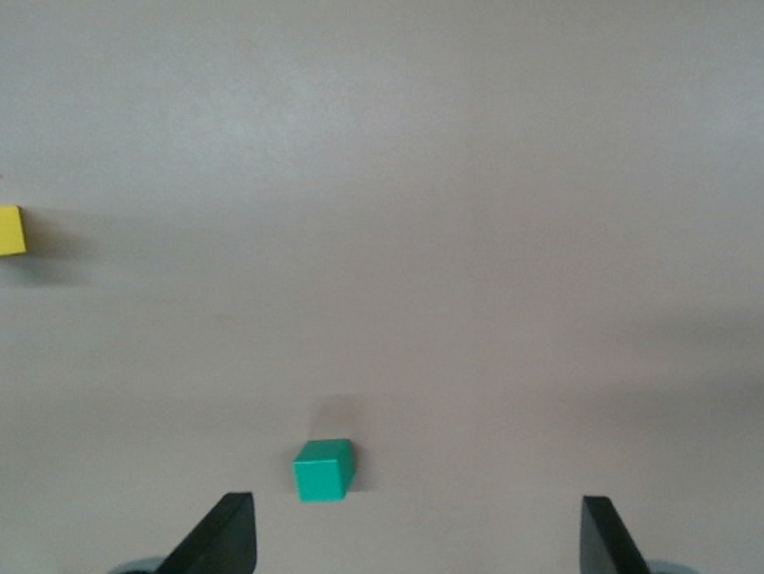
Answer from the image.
Could you estimate how far the green cube is from the camera? Roughly is fine.
59 cm
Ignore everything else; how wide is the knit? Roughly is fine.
not in frame
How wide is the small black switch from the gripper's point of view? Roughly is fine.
not in frame
